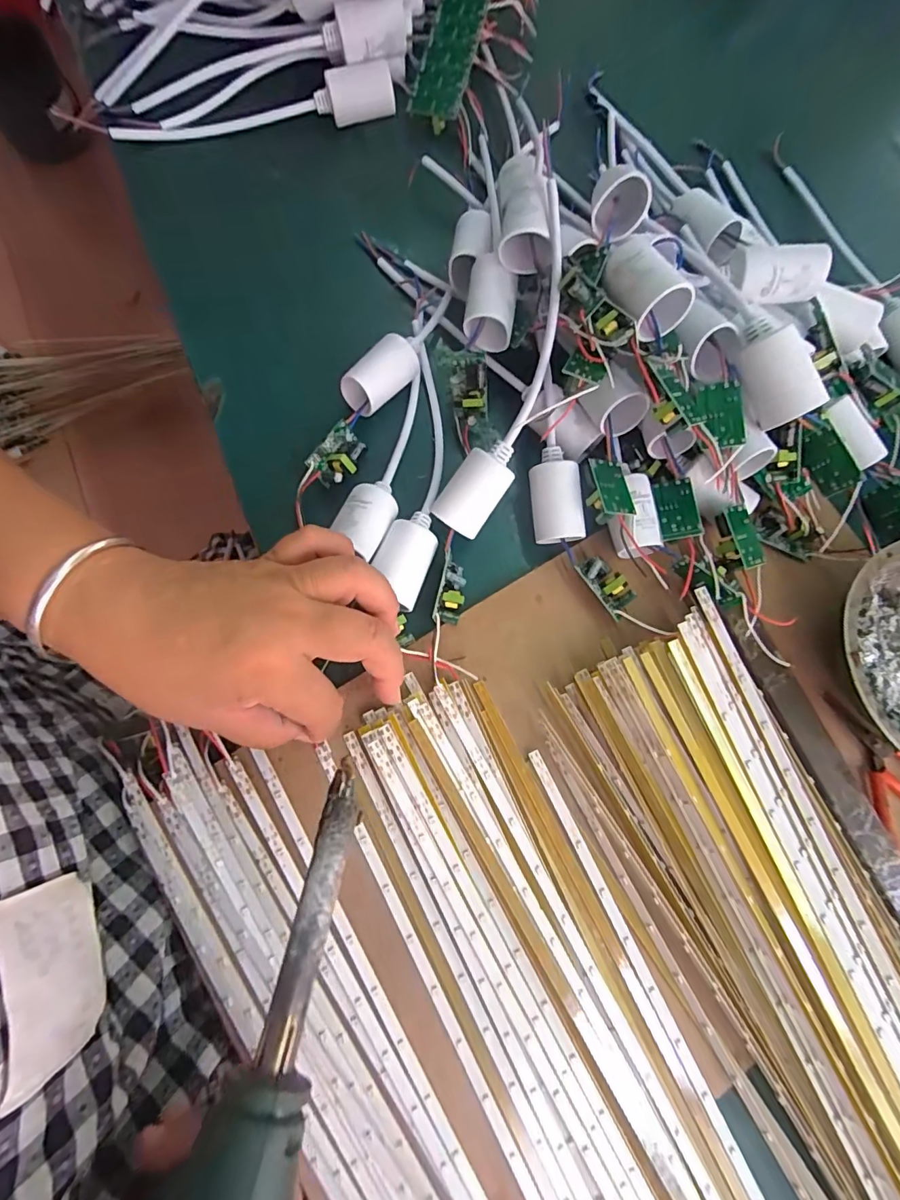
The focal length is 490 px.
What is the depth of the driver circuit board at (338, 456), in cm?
27.7
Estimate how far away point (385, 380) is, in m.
0.278
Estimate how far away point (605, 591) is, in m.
0.266
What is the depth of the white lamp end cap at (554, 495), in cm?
27.7
